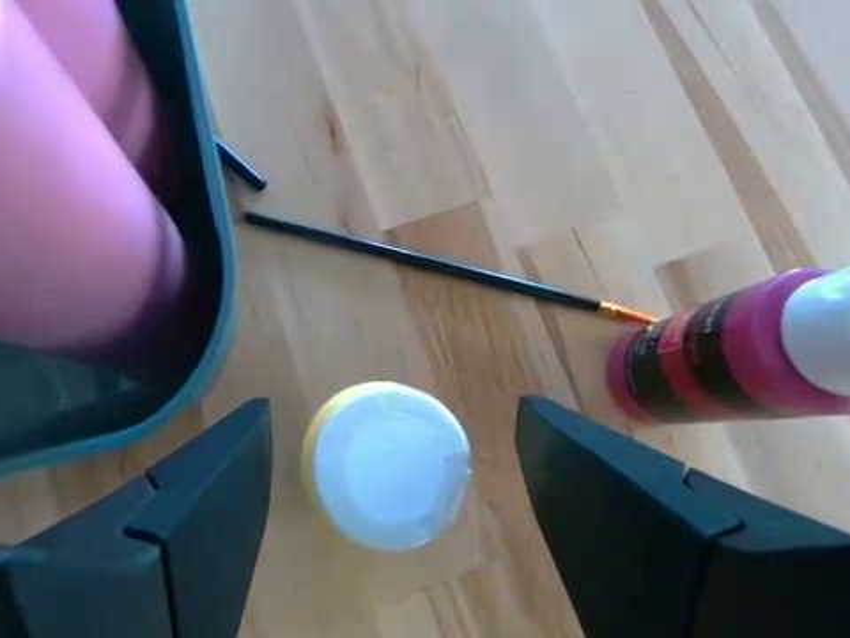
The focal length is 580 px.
### If the camera pans left, will the smooth plastic bottle located at (790, 348) drift toward the middle of the frame?
no

### If the next step is grabbing the smooth plastic bottle located at (790, 348), which way, right or left in the camera image, should the gripper head?
right

